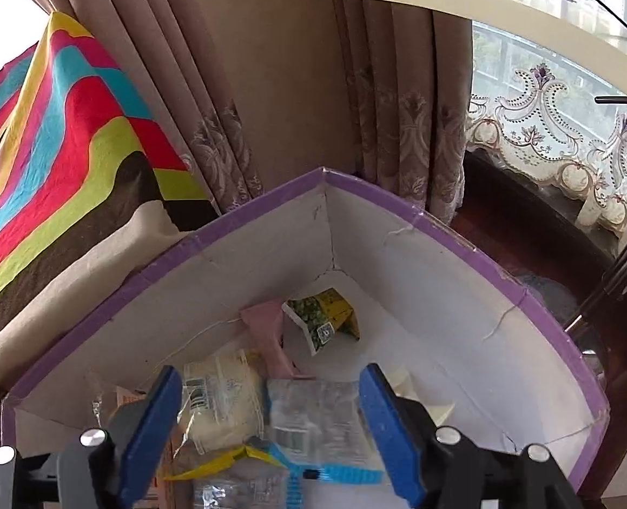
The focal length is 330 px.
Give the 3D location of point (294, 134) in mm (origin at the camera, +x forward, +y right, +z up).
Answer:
(758, -39, 287)

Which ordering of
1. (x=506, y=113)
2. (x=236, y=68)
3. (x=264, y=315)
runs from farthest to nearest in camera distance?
1. (x=506, y=113)
2. (x=236, y=68)
3. (x=264, y=315)

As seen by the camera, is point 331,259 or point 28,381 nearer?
point 28,381

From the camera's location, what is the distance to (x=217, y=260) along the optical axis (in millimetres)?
224

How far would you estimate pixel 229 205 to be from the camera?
0.682 meters

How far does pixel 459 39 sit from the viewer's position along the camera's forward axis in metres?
0.444

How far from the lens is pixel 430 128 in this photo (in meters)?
0.605

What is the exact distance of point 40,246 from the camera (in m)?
0.192

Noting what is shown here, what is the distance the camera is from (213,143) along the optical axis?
57.8 centimetres

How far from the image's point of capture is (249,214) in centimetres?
21.7

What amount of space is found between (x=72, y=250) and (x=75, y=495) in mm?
188

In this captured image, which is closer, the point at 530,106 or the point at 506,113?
the point at 530,106

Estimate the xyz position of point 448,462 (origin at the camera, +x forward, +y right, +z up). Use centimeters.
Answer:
(6.2, 3.3, -4.7)

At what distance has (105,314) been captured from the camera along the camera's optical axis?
183 millimetres

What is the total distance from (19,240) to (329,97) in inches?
28.67

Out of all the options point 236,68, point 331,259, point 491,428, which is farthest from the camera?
point 236,68

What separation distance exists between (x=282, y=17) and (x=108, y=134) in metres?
0.535

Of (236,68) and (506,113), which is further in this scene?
(506,113)

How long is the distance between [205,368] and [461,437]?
195 mm

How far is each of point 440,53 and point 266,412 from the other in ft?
1.959

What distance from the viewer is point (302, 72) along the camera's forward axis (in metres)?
0.665

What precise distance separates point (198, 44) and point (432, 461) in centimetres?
61.1

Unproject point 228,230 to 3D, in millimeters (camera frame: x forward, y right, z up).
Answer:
(214, -56, 16)
